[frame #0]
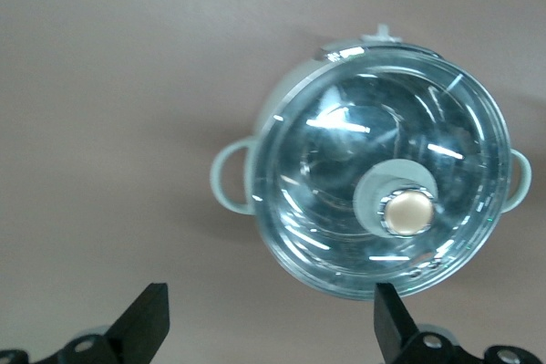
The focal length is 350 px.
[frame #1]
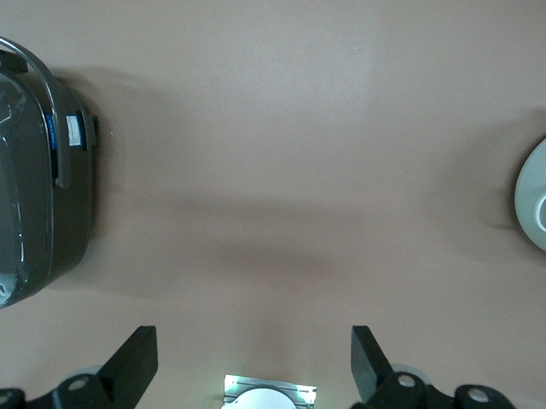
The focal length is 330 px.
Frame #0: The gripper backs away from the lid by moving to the left.
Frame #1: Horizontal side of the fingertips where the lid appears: left
